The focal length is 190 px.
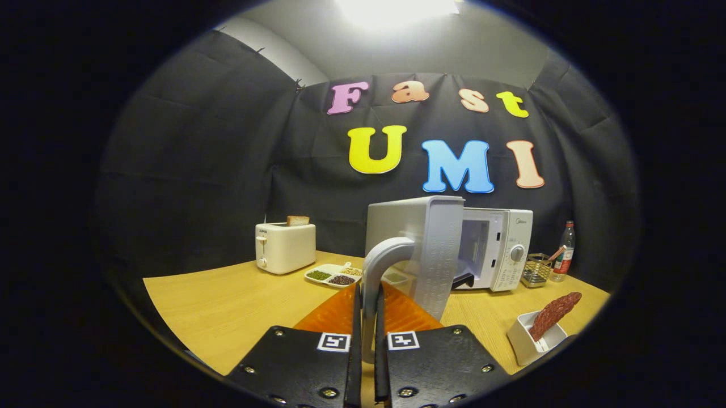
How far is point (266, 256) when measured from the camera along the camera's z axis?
46.7 centimetres

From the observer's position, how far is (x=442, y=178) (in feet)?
2.585

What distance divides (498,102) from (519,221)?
1045mm

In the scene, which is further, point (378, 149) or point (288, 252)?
point (378, 149)

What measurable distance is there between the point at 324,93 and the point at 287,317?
1.432 m

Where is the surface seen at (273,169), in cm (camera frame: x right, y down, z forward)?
(-56.8, -28.5, 98.2)

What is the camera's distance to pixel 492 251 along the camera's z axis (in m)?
0.333

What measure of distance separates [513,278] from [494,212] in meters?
0.186

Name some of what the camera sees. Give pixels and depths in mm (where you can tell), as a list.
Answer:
- toaster [285,246]: 482 mm
- white cup [524,343]
- counter [227,306]: 254 mm
- single ceiling light [397,11]
- door handle [377,272]: 120 mm

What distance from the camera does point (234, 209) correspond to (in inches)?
29.40

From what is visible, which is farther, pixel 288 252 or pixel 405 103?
pixel 405 103

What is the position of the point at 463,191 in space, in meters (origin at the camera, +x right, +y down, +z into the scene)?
(0.420, -0.099, 0.746)

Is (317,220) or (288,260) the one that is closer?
(288,260)

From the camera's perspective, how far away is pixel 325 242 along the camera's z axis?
0.889 meters

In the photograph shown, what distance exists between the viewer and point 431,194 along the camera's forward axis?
0.794m

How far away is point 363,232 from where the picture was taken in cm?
85.4

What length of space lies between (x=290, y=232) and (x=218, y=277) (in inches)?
11.20

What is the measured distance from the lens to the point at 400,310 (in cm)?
9.5
